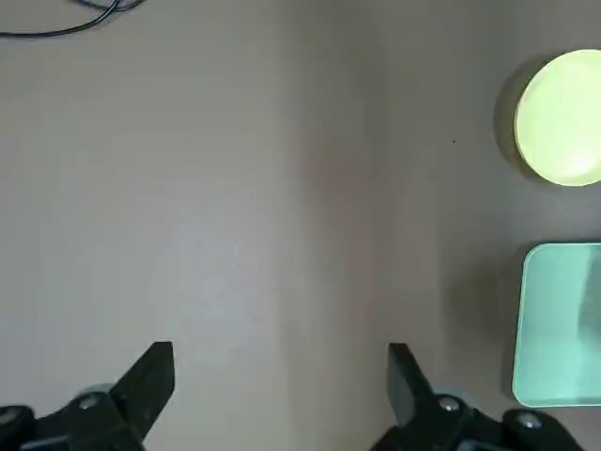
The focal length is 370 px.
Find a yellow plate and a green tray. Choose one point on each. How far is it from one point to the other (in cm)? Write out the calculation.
Yellow plate: at (558, 113), depth ≈ 51.9 cm
Green tray: at (558, 343), depth ≈ 57.0 cm
Difference across the image ≈ 34.9 cm
Depth difference = 57.0 - 51.9 = 5.1 cm
Straight-line distance = √(difference across the image² + depth difference²) = √(34.9² + 5.1²) = 35.3 cm
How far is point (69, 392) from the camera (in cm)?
55.3
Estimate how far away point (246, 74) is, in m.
0.499
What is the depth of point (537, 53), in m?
0.510
